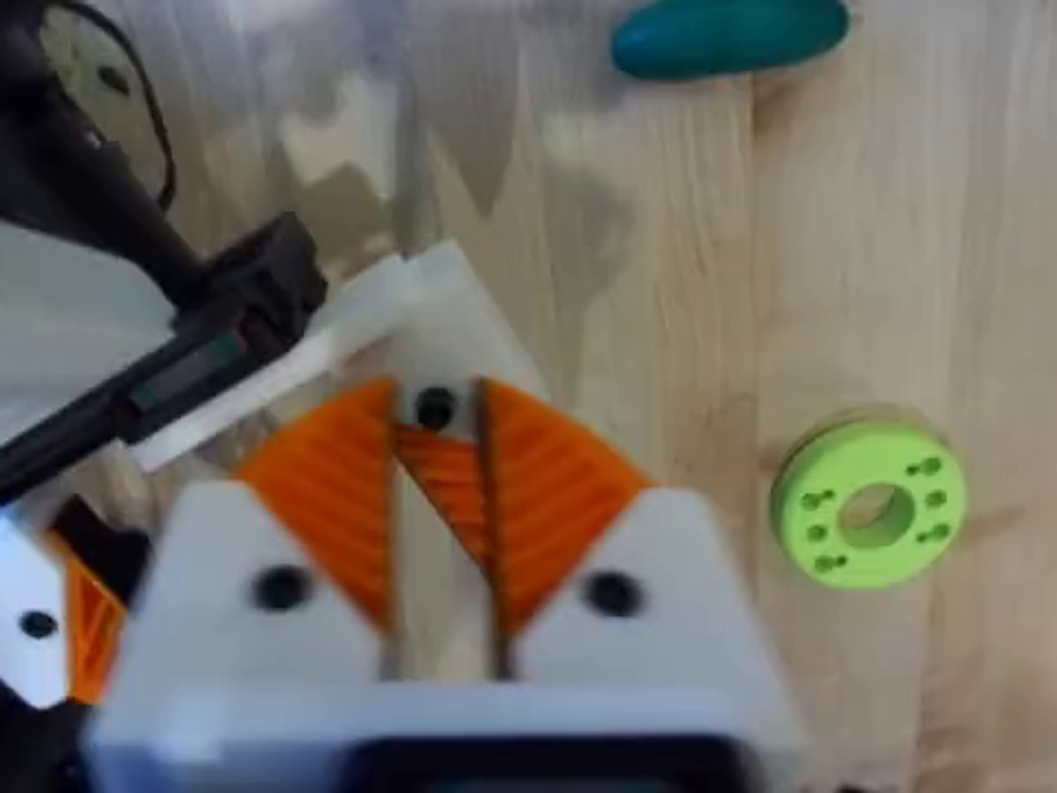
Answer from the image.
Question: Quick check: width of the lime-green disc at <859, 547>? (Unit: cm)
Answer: about 9.1 cm

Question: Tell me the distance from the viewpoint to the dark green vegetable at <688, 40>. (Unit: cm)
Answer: about 30.2 cm

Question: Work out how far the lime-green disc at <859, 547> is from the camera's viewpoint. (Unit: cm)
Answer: about 40.1 cm

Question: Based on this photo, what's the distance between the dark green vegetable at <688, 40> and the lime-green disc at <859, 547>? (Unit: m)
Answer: about 0.260 m

